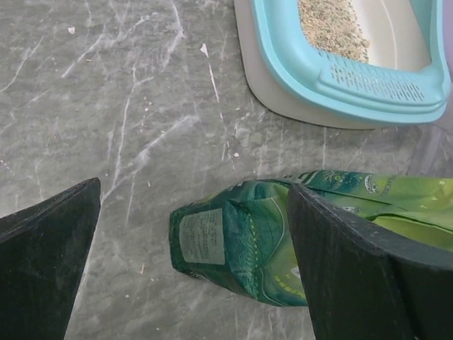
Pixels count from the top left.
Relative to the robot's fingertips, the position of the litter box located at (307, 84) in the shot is higher.
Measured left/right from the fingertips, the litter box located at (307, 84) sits 4.8 in right.
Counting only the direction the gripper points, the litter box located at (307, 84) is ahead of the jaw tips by 8.6 in.
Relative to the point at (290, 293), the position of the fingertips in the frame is higher.
